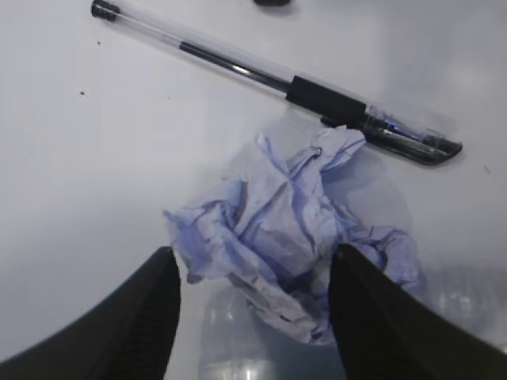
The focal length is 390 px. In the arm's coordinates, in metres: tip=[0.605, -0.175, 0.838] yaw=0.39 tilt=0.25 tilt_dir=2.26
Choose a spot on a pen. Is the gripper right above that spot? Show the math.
Pen: pixel (269, 79)
Going straight down, the gripper lands at: (251, 256)
Gap right in the image ≈ 0.004 m
Gap up in the image ≈ 0.057 m
Image right, in the arm's axes = (cos(yaw), sin(yaw)) = (cos(0.39), sin(0.39)) = (0.925, 0.380)
Image up, in the arm's axes = (-sin(yaw), cos(yaw)) = (-0.380, 0.925)
Move = gap right × image right + gap up × image up = 0.004 × (0.925, 0.380) + 0.057 × (-0.380, 0.925) = (-0.018, 0.054) m
New position = tip + move = (0.605, -0.175) + (-0.018, 0.054) = (0.587, -0.121) m
Length of the move = √((-0.018)² + 0.054²) = 0.057 m
Lined up (within 0.02 m)? 0.057 ≥ 0.02, so no
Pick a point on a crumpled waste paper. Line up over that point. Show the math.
Crumpled waste paper: pixel (289, 238)
Going straight down, the gripper lands at: (251, 256)
Gap right in the image ≈ 0.011 m
Gap up in the image ≈ 0.008 m
Image right, in the arm's axes = (cos(yaw), sin(yaw)) = (cos(0.39), sin(0.39)) = (0.925, 0.380)
Image up, in the arm's axes = (-sin(yaw), cos(yaw)) = (-0.380, 0.925)
Move = gap right × image right + gap up × image up = 0.011 × (0.925, 0.380) + 0.008 × (-0.380, 0.925) = (0.007, 0.012) m
New position = tip + move = (0.605, -0.175) + (0.007, 0.012) = (0.612, -0.163) m
Length of the move = √(0.007² + 0.012²) = 0.014 m
Lined up already (within 0.02 m)? 0.014 < 0.02, so yes
